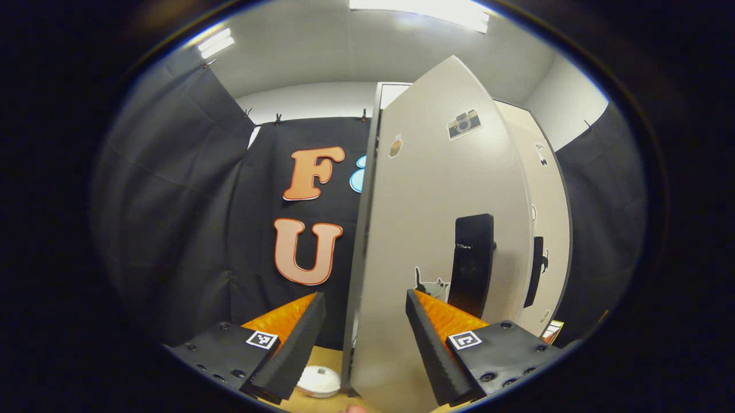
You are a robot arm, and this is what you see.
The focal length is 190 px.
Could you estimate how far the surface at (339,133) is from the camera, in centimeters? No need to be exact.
It's roughly 92 centimeters from the lens.
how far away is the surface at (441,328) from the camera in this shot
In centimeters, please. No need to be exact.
It's 8 centimeters away.
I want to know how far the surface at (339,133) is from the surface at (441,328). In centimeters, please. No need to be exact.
I'd say 103 centimeters.
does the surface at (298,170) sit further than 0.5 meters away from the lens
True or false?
true
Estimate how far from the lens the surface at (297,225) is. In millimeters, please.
Approximately 762 millimeters.
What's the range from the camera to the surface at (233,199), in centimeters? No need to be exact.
74 centimeters.
